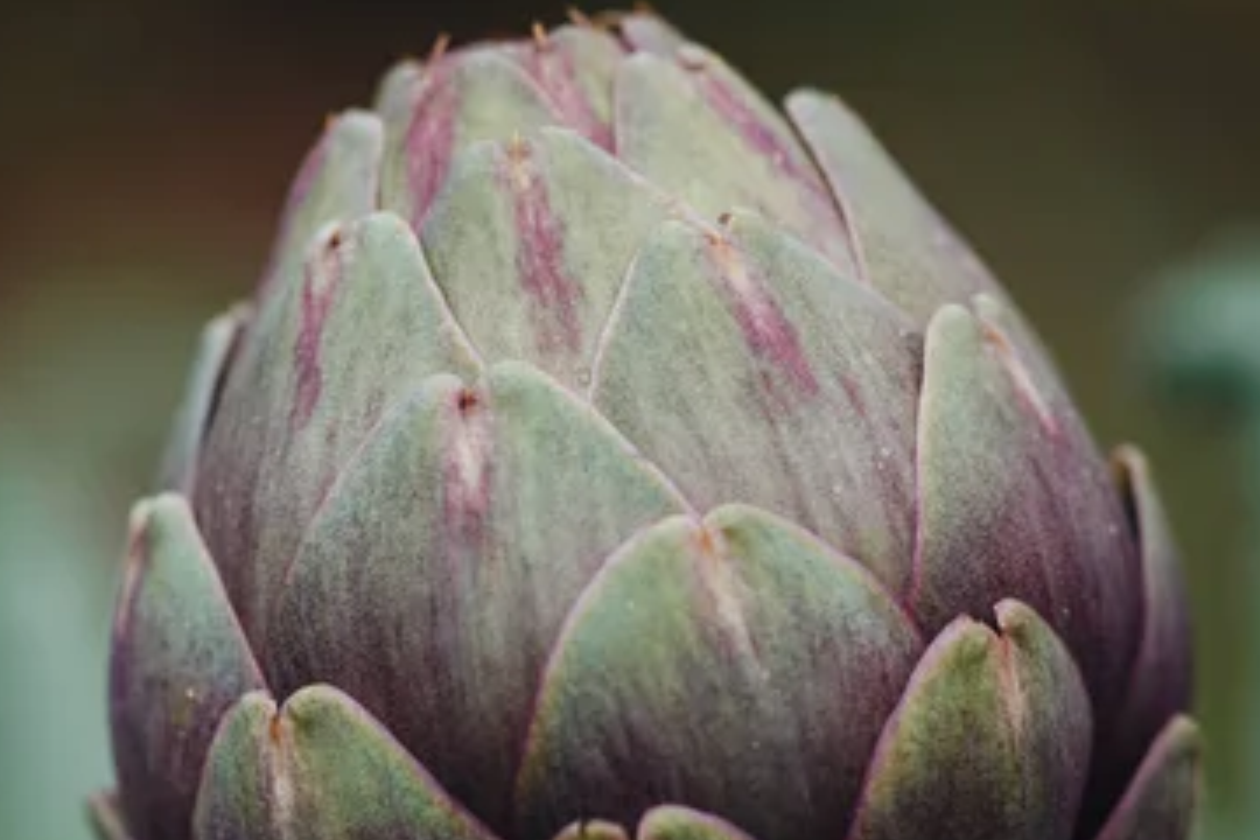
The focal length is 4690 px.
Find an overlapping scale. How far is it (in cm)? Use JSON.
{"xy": [463, 568], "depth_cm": 38.8}
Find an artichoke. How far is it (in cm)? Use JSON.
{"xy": [624, 624], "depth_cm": 38.3}
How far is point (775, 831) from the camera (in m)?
0.387
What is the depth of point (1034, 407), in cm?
40.6
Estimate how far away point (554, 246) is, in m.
0.402
